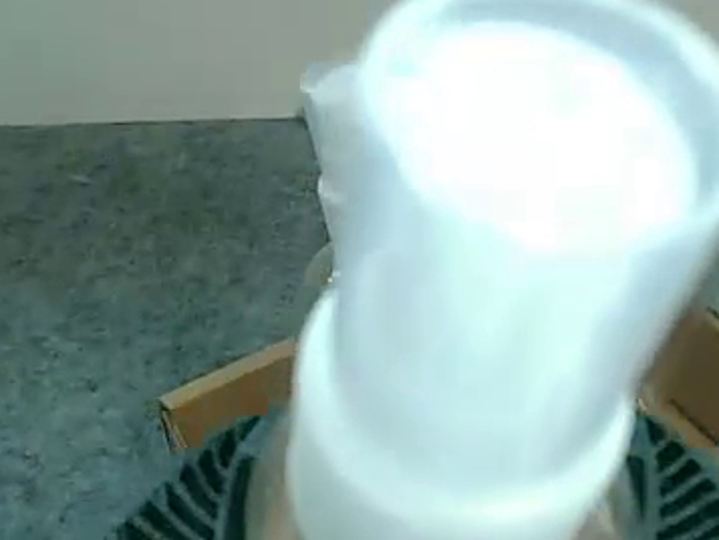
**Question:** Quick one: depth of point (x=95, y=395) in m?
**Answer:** About 0.300 m.

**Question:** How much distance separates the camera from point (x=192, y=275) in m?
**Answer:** Depth: 0.340 m.

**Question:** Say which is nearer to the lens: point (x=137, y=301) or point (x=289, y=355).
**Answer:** The nearer one is point (x=289, y=355).

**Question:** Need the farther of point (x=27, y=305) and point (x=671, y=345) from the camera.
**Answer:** Point (x=27, y=305) lies farther out.

